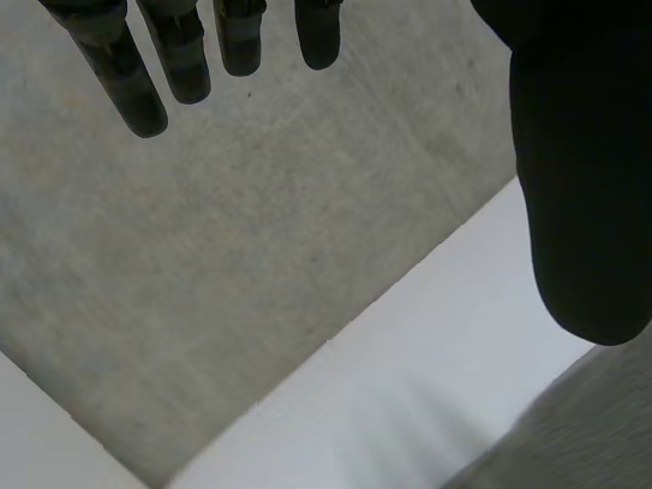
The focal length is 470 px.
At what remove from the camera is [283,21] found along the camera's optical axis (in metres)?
0.600

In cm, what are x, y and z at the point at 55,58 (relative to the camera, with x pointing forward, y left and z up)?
(55.8, 31.8, 22.0)

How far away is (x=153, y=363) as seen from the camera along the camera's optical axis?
0.611 metres

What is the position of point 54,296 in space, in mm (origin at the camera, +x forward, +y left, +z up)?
(583, 334, -64)

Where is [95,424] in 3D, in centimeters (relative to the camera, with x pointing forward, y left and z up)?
(60.6, 29.6, -23.2)

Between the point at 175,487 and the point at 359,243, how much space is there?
1.286ft

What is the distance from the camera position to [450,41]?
2.108 feet

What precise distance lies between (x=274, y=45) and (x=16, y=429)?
0.527m

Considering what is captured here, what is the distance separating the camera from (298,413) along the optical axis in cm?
54.1

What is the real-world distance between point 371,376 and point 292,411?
114mm

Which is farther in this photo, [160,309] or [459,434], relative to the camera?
[160,309]

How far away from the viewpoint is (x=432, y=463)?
342 mm

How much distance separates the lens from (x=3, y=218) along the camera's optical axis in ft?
1.851

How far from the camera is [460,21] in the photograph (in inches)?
25.30

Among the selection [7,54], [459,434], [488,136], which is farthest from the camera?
[488,136]

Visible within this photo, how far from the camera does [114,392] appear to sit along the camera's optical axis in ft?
1.990

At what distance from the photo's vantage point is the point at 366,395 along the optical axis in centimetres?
48.3

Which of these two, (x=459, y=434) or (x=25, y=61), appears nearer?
(x=459, y=434)

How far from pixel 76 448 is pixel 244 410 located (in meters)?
0.201

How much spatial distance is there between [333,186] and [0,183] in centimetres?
40.1

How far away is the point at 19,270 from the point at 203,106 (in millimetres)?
300

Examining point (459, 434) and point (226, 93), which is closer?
point (459, 434)

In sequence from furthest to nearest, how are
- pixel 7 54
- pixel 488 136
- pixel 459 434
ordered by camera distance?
pixel 488 136 → pixel 7 54 → pixel 459 434
